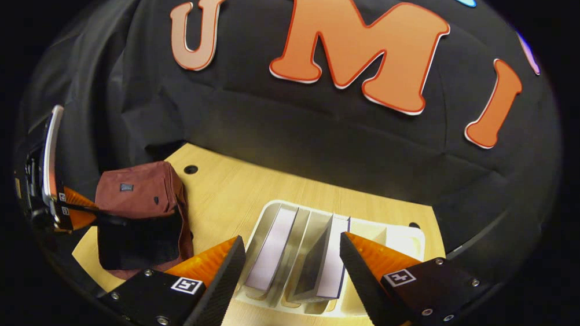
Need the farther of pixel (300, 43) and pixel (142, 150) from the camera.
Pixel (142, 150)
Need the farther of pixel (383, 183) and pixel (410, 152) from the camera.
Pixel (383, 183)
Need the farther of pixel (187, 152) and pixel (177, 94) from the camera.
Pixel (187, 152)
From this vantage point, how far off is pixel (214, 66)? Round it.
0.41 m
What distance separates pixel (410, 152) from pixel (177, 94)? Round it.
0.76 m
